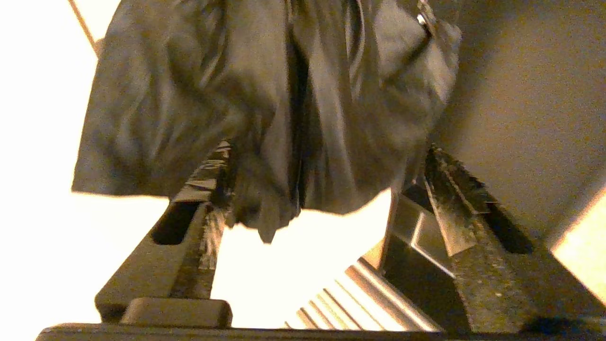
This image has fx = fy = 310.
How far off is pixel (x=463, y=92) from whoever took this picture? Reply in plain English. Relative to the camera, pixel (x=463, y=92) sits at a depth of 41.4 centimetres.
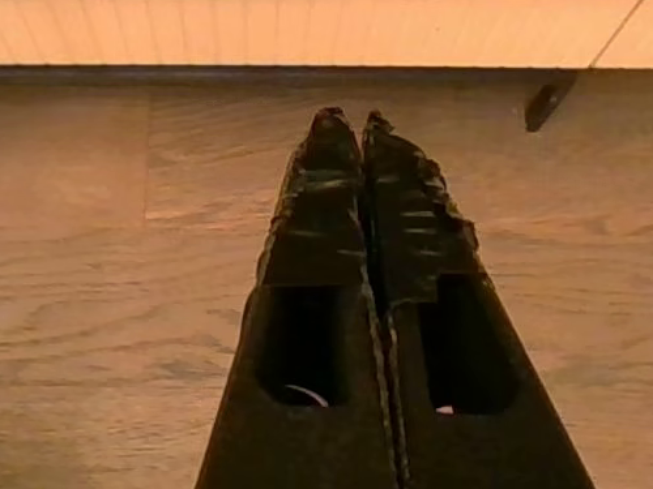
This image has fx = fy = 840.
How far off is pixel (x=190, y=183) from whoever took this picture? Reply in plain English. Relative to the camera, pixel (x=190, y=183) sits at a depth of 70.5 centimetres.
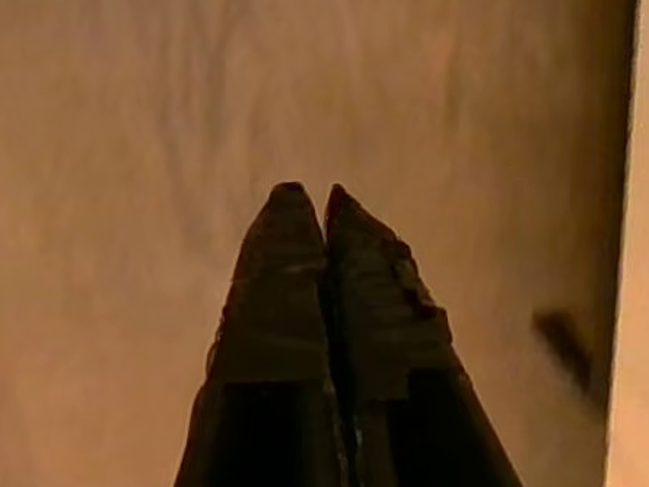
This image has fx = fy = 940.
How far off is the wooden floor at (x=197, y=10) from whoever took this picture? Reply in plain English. Relative to the camera, the wooden floor at (x=197, y=10) sits at a depth of 50.9 centimetres.
